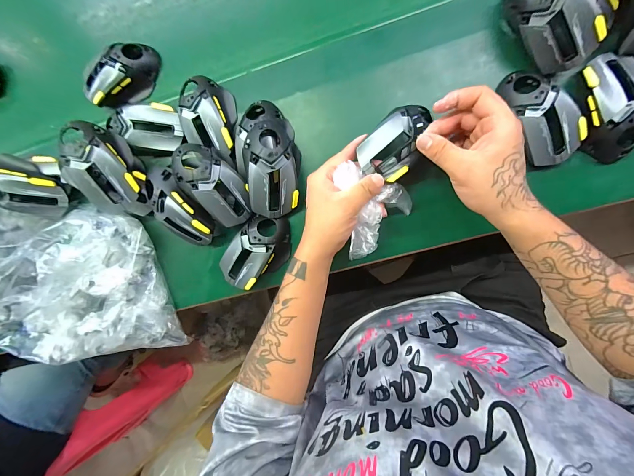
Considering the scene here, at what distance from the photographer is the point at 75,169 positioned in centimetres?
35.4

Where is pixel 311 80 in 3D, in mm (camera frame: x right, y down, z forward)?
(-8, -213, 399)

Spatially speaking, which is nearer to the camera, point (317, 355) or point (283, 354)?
point (283, 354)

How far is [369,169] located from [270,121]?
0.140 m

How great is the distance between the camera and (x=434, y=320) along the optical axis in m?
0.393

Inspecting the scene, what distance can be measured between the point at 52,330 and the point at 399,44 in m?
0.599

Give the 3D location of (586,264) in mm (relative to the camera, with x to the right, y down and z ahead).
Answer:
(256, 25, 280)

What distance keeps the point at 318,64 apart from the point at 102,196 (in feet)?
1.072

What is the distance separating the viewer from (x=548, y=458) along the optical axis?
0.629ft

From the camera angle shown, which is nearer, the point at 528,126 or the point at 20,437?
the point at 528,126

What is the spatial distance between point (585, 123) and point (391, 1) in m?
0.278

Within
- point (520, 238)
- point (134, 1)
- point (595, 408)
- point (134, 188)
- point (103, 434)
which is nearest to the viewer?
point (595, 408)

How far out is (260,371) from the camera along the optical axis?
354 millimetres

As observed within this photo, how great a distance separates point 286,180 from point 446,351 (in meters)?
0.274

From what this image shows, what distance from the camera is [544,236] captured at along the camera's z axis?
11.19 inches

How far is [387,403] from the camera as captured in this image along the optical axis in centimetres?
29.1

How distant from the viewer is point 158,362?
3.430 ft

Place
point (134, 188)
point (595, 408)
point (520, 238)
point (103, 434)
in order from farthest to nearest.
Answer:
1. point (103, 434)
2. point (134, 188)
3. point (520, 238)
4. point (595, 408)

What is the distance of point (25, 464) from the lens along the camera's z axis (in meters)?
0.663

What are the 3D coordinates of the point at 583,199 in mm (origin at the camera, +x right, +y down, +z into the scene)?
(338, -49, 375)

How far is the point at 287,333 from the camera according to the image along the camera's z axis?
36.0 cm

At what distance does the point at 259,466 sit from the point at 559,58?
53.9 cm
